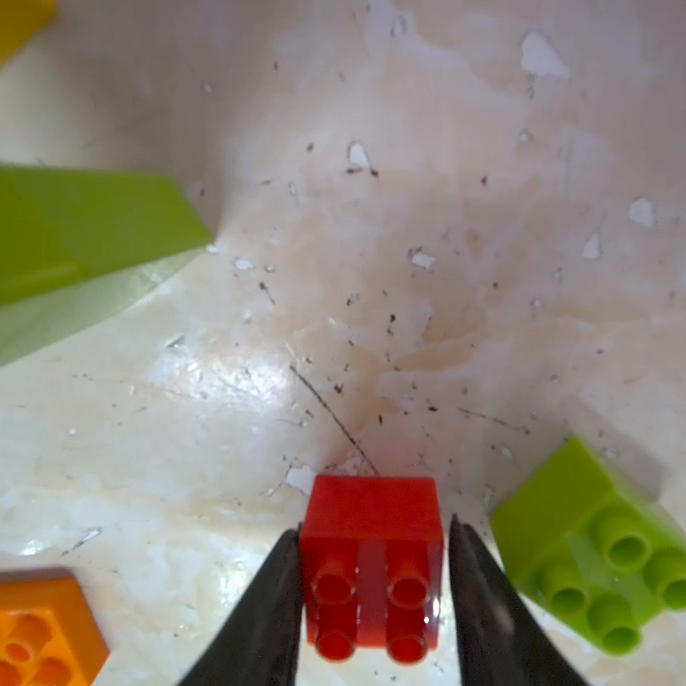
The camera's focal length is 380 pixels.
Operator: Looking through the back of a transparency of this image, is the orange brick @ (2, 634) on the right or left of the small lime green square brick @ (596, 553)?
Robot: right
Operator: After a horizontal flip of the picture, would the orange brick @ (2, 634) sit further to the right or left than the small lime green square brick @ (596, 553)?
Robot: right
